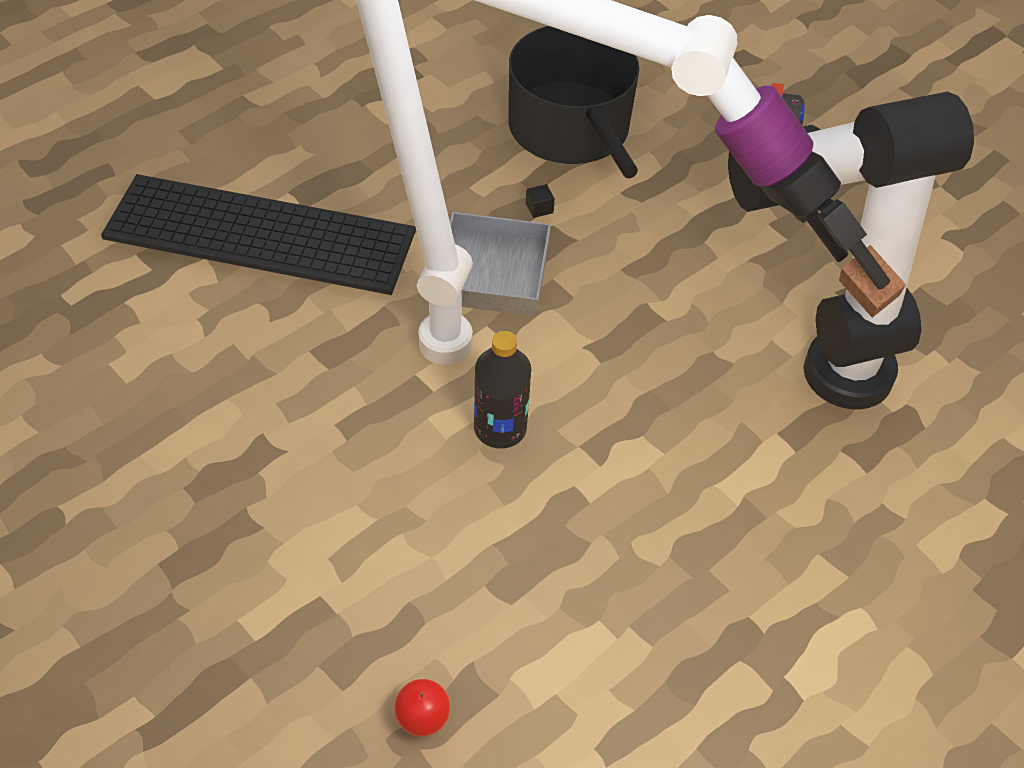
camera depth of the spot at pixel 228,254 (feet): 6.0
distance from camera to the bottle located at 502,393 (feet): 5.1
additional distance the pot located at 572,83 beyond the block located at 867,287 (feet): 2.3
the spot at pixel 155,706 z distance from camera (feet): 4.7
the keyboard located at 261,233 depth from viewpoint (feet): 6.1
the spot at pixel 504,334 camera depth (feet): 5.1
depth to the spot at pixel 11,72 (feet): 6.8
